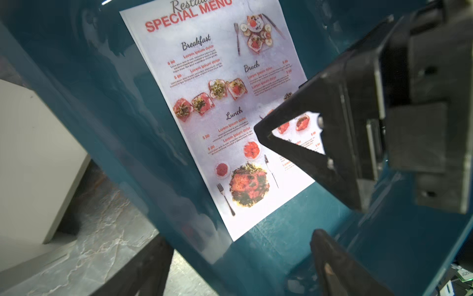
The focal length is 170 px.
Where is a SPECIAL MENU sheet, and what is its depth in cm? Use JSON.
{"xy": [217, 49], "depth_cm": 15.4}
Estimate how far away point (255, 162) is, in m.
0.169
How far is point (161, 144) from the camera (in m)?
0.139
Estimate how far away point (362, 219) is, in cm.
19.9
